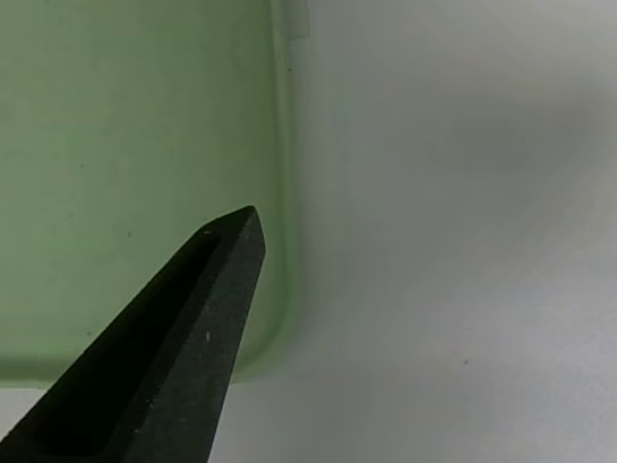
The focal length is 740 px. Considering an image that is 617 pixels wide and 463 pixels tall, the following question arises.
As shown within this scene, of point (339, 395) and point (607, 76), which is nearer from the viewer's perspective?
point (607, 76)

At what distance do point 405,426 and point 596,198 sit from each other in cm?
9.7

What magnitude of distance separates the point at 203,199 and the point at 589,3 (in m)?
0.139

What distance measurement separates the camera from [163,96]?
25.8 cm

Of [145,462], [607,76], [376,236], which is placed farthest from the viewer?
[376,236]

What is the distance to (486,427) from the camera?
9.20 inches

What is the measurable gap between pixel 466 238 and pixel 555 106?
5.0 cm

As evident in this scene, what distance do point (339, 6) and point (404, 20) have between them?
0.022 meters

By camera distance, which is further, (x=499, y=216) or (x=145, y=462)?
(x=499, y=216)

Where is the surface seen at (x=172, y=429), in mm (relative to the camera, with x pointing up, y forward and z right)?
(-24, 92, -16)

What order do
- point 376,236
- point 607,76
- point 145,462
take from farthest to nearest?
point 376,236 → point 607,76 → point 145,462

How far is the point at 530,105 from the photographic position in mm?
226

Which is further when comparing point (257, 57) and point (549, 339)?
point (257, 57)

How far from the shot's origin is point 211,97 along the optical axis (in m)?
0.253

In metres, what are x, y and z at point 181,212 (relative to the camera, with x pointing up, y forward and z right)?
(0.006, 0.258, -0.040)

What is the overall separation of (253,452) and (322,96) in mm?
121

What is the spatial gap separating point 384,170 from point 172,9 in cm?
8.5

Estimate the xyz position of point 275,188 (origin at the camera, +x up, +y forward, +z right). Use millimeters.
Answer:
(14, 249, -9)

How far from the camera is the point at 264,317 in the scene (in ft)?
0.830

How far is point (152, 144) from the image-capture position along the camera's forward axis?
260 millimetres

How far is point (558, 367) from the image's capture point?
22.6 centimetres

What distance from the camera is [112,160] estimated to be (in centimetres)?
26.4

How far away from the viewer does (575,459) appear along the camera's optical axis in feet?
0.740
